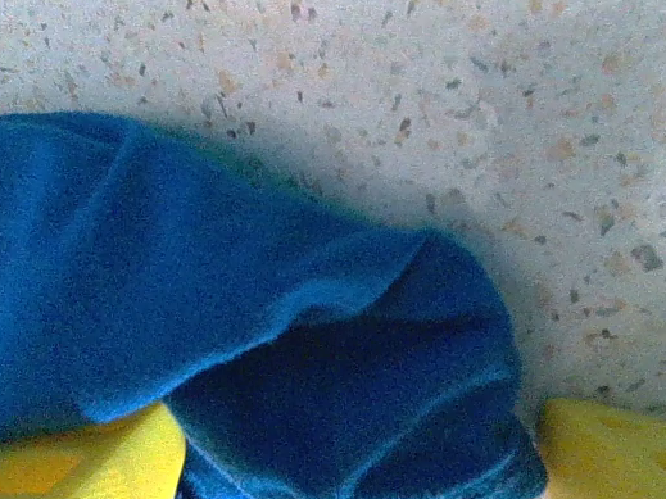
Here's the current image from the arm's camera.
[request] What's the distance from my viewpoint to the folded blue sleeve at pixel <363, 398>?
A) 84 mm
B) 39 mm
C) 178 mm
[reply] A
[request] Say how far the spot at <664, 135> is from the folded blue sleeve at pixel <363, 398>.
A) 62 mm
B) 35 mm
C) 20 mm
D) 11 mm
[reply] A
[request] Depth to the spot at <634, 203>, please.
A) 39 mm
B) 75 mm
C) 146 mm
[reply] B
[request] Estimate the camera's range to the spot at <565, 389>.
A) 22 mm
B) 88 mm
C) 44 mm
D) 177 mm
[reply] B
